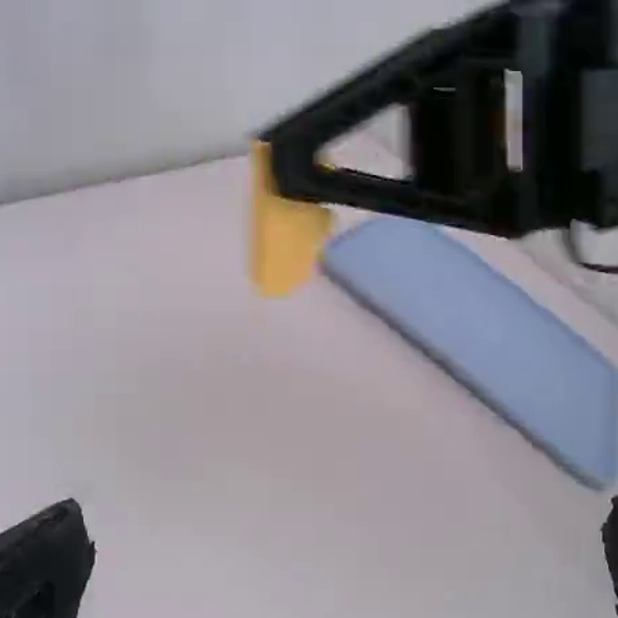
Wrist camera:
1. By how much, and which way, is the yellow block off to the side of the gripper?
2.0 centimetres left.
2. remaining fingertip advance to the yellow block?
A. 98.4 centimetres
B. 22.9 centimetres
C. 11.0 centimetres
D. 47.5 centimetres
C
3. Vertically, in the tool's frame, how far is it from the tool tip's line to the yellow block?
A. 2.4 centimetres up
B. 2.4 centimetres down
A
